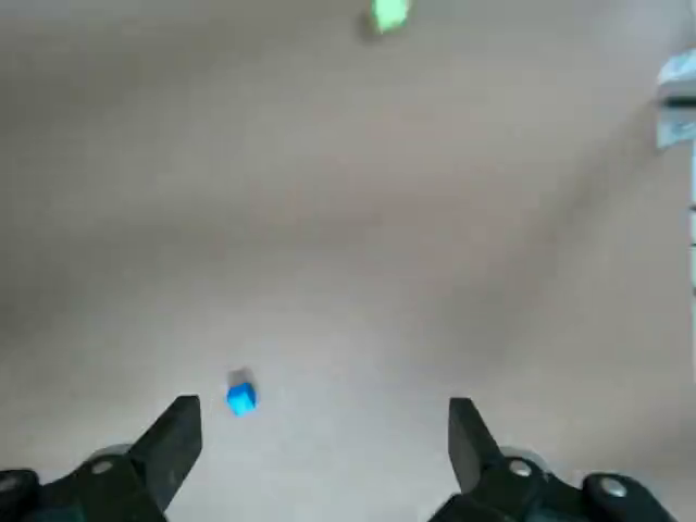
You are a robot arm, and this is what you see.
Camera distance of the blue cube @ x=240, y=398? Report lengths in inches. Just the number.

15.2

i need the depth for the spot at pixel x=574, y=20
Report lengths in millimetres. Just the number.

354

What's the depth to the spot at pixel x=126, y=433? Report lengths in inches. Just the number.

16.0

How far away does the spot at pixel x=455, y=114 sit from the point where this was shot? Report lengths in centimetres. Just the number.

36.2

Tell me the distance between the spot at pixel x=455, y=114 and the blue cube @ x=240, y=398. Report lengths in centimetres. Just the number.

31.7

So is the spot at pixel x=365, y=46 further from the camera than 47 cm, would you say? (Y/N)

N

